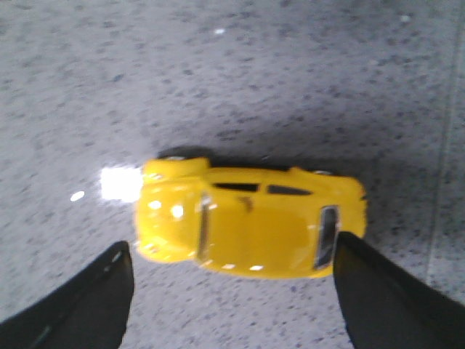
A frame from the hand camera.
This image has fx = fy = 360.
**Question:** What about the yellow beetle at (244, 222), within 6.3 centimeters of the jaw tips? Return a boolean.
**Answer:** true

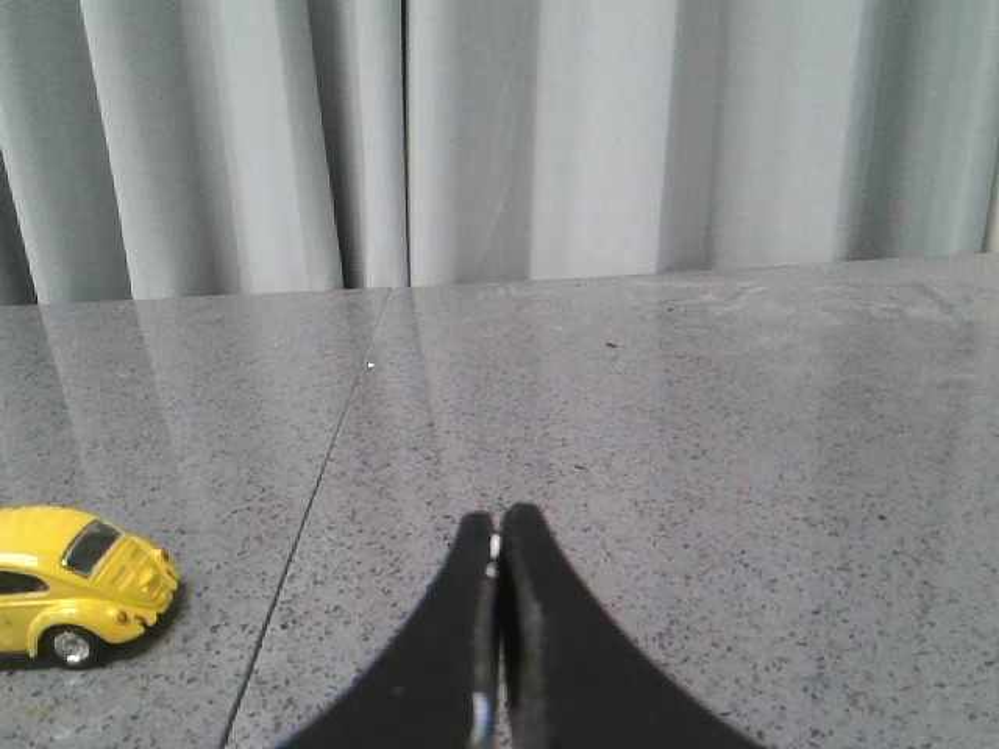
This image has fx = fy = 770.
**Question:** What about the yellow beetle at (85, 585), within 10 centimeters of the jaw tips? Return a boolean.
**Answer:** false

